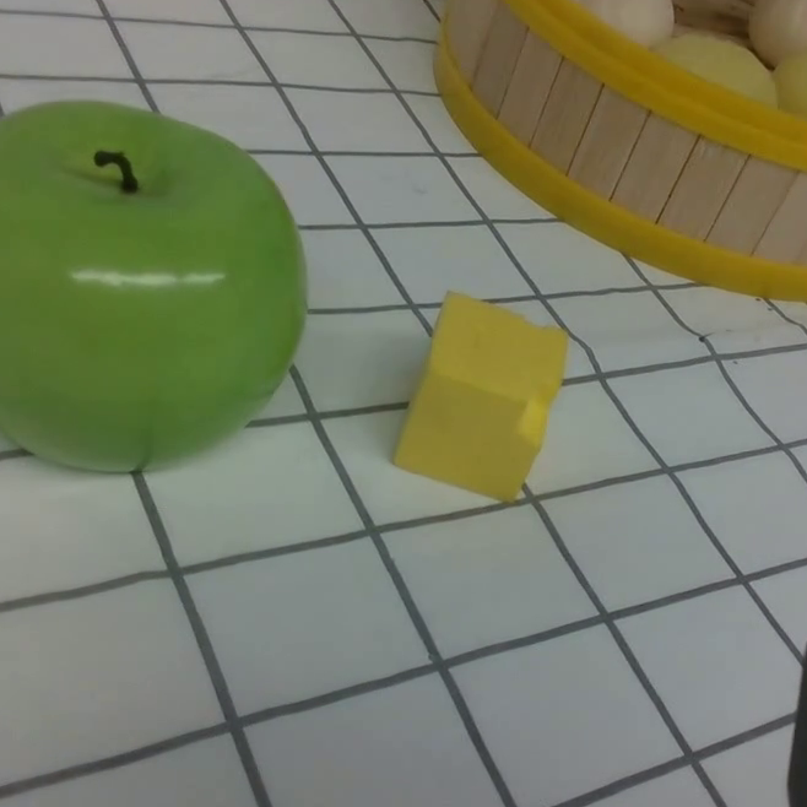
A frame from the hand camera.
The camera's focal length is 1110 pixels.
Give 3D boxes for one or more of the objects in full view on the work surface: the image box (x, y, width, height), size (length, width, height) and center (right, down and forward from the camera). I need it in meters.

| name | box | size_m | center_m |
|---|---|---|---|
| yellow cube | [394, 292, 174, 210] | [0.033, 0.033, 0.033] | [0.019, 0.000, 0.284] |

